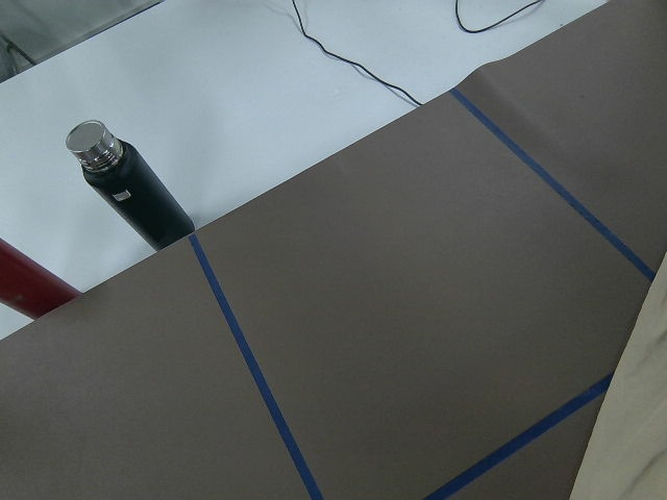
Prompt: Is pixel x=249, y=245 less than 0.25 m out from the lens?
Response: no

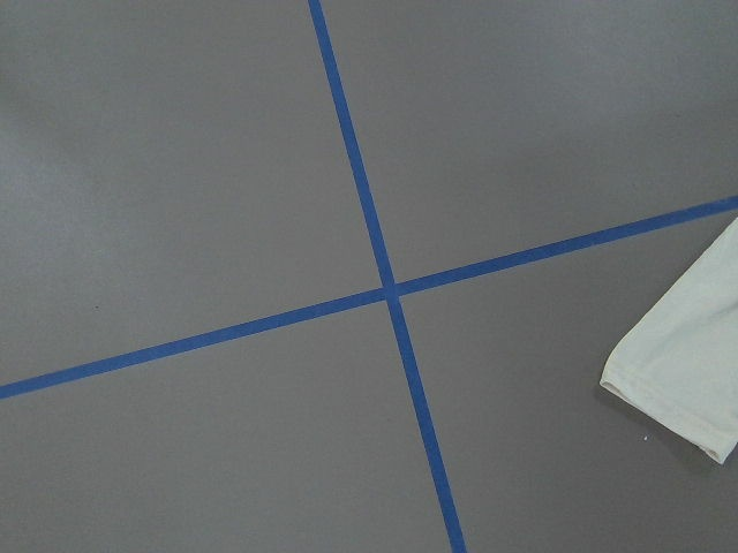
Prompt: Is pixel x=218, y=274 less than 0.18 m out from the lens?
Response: no

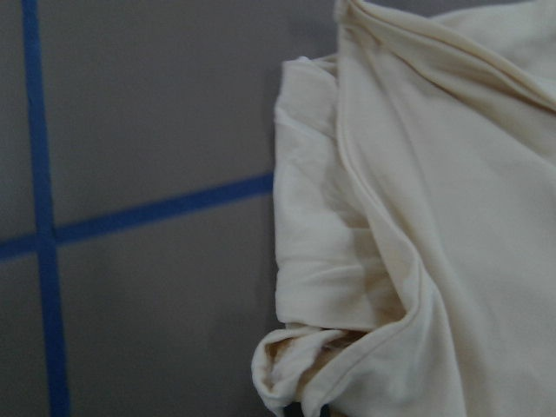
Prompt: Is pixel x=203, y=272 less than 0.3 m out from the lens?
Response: yes

